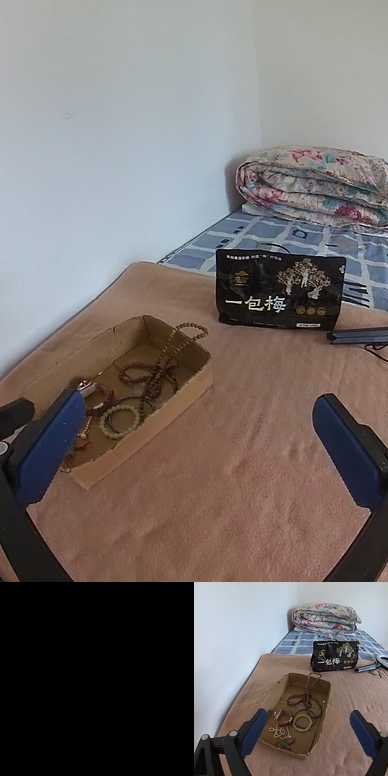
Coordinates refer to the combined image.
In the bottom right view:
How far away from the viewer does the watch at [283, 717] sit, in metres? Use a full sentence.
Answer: The watch at [283, 717] sits 0.338 m from the camera.
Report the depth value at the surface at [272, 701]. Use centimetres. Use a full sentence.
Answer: The depth of the surface at [272, 701] is 35.8 cm.
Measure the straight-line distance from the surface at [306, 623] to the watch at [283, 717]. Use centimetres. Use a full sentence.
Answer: The watch at [283, 717] lies at a distance from the surface at [306, 623] of about 100.2 cm.
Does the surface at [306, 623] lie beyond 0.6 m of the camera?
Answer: yes
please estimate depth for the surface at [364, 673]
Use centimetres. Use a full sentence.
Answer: From the lens, the surface at [364, 673] is about 48.8 cm away.
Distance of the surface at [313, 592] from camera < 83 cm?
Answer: no
